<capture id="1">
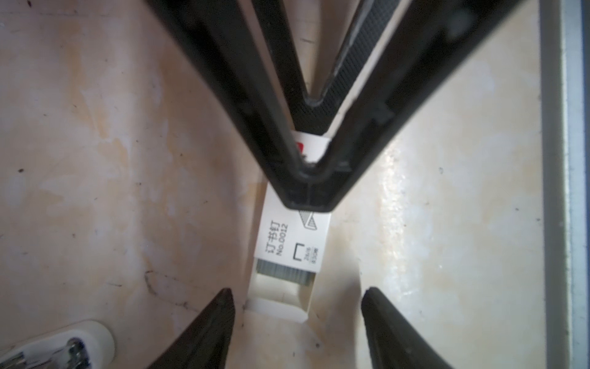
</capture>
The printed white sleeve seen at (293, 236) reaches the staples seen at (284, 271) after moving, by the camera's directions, 0.2 inches left, 0.6 inches down and 0.2 inches forward.
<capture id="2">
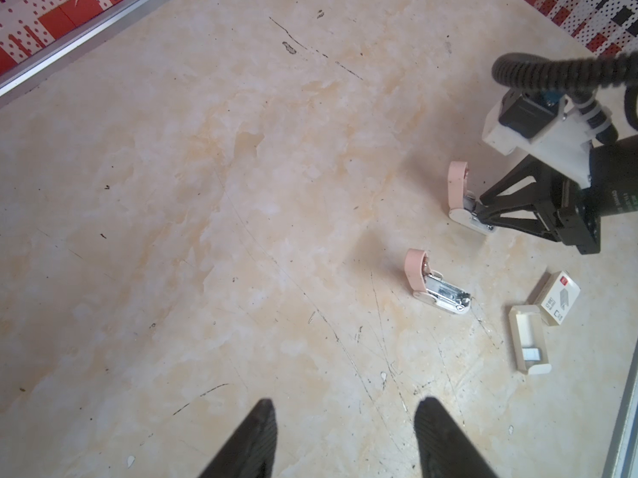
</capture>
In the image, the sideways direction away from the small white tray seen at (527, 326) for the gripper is left.
